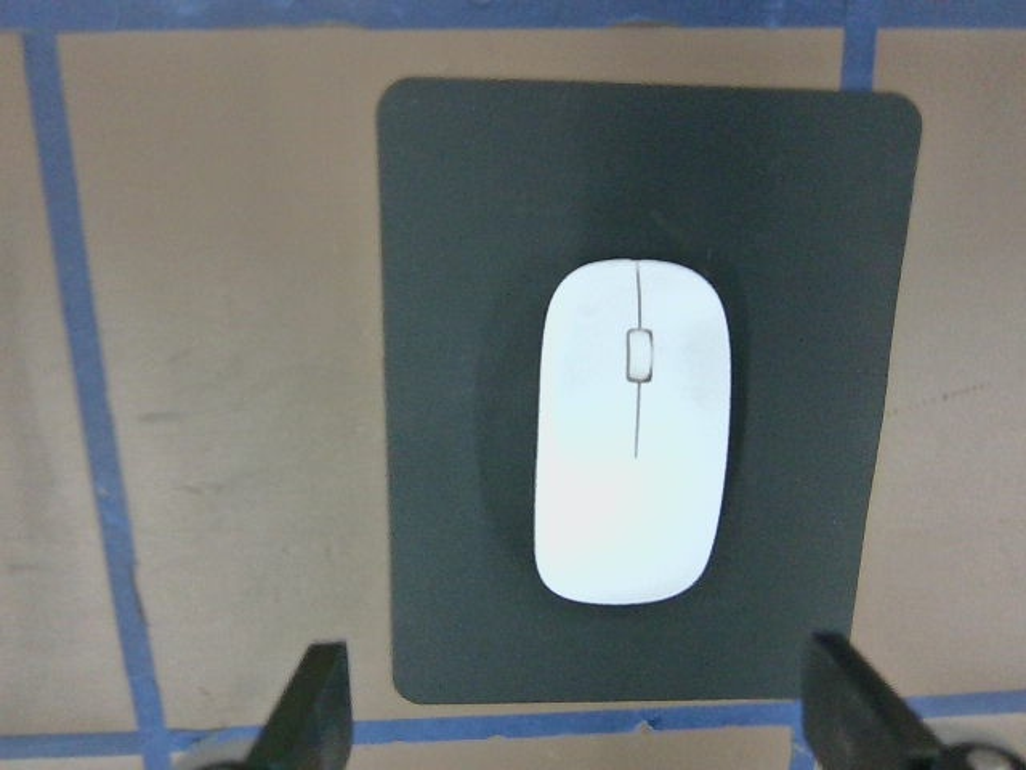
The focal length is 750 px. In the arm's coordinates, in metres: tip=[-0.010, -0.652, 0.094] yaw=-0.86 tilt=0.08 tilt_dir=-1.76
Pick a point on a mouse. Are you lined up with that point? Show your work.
Mouse: at (635, 337)
Where the gripper would land: (543, 531)
Error right in the picture ≈ 0.028 m
Error up in the picture ≈ 0.060 m
Picture right, in the arm's axes = (cos(yaw), sin(yaw)) = (cos(-0.86), sin(-0.86)) = (0.652, -0.758)
Picture up, in the arm's axes = (-sin(yaw), cos(yaw)) = (0.758, 0.652)
Move = error right * picture right + error up * picture up = 0.028 * (0.652, -0.758) + 0.060 * (0.758, 0.652) = (0.064, 0.018) m
Goal = tip + move = (-0.010, -0.652) + (0.064, 0.018) = (0.054, -0.634) m
Length of the move = sqrt(0.064^2 + 0.018^2) = 0.066 m
Lined up (within 0.02 m)? 0.066 >= 0.02, so no
